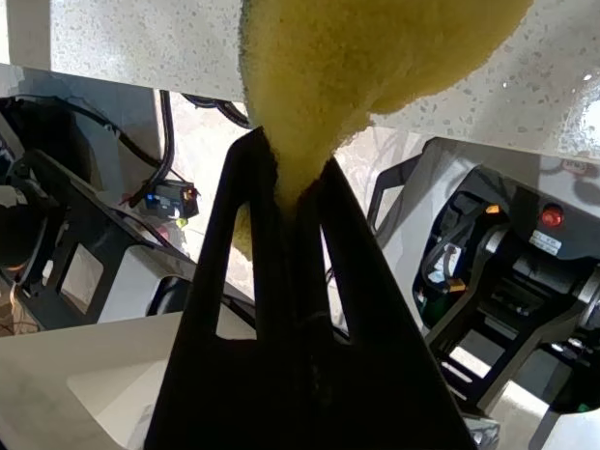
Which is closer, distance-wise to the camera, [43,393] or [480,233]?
[43,393]

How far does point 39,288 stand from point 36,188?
0.10 m

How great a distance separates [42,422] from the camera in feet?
0.94

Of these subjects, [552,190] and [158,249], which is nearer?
[158,249]

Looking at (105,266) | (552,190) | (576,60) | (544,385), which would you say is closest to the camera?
(576,60)

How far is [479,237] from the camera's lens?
3.535ft

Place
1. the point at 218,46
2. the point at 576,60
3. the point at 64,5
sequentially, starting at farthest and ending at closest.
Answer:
the point at 64,5 → the point at 218,46 → the point at 576,60

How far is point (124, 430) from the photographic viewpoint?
1.044 feet

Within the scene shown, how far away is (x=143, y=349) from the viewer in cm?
38.4

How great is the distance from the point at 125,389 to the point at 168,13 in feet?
0.78

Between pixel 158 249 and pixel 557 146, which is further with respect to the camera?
pixel 158 249

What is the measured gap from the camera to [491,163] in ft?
3.23

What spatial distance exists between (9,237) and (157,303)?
17.8 cm

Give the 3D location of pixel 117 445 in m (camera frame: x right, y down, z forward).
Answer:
(-0.090, 0.108, 0.302)

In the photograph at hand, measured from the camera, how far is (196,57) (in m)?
0.39

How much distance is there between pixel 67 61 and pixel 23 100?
1.86 m

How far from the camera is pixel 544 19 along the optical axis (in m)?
0.25

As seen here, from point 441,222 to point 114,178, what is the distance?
1.37 meters

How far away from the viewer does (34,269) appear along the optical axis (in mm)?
617

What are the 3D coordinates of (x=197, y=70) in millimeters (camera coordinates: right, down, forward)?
(-67, -101, 396)

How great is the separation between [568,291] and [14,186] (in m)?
0.81

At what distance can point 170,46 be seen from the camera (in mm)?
406

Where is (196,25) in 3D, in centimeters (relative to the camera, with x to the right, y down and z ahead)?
(-6.6, -12.6, 38.1)
